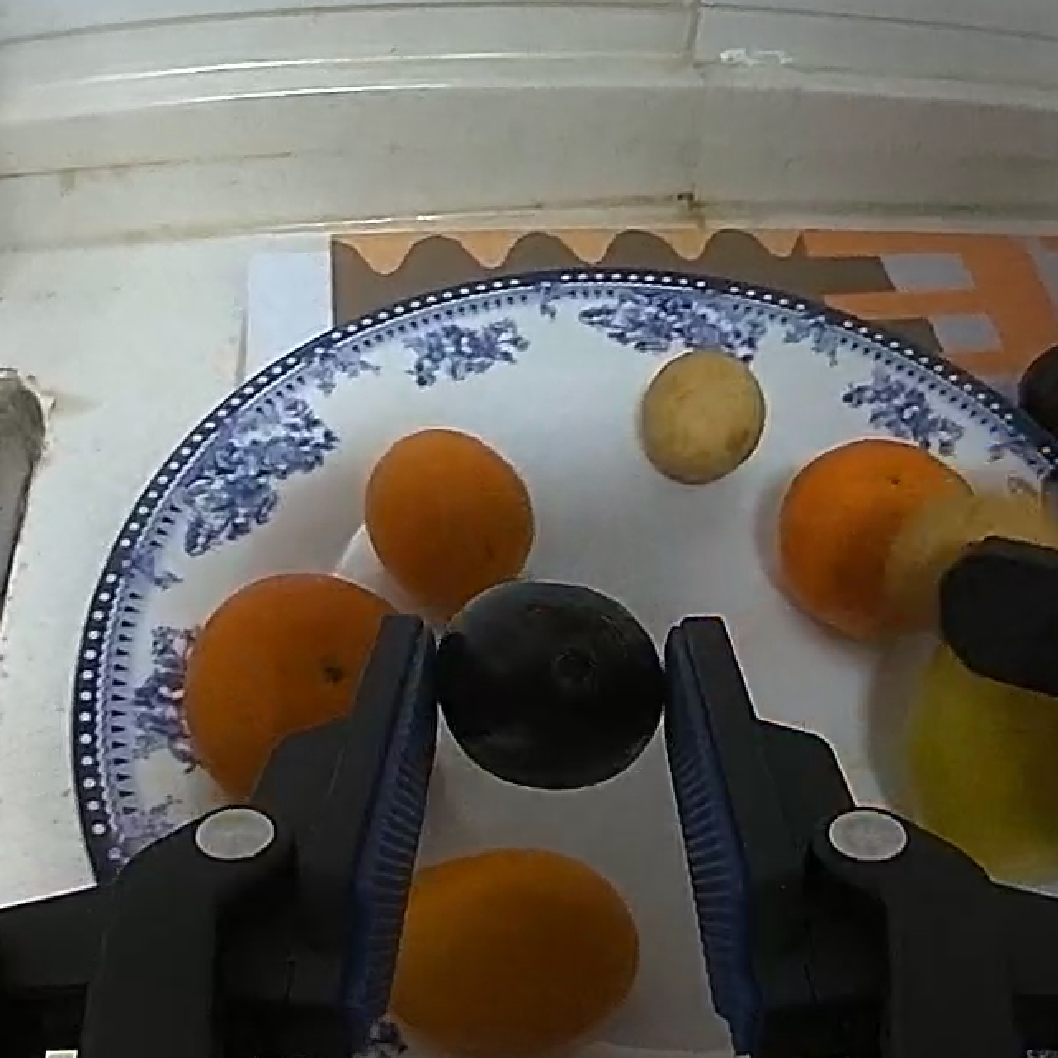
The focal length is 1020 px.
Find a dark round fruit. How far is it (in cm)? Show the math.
Position in the image: (547, 679)
Edges: (537, 786), (563, 584)
Size in the image = √((563 − 537)² + (786 − 584)²) = 204 px
True size ≈ 2.4 cm
Distance = focal length × true size / size in the image = 1020 × 2.4 / 204 = 12.0 cm
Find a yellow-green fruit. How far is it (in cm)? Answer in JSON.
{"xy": [1042, 791], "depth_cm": 13.2}
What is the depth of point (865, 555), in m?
0.18
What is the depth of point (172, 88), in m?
0.26
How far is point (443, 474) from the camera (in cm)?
18.3
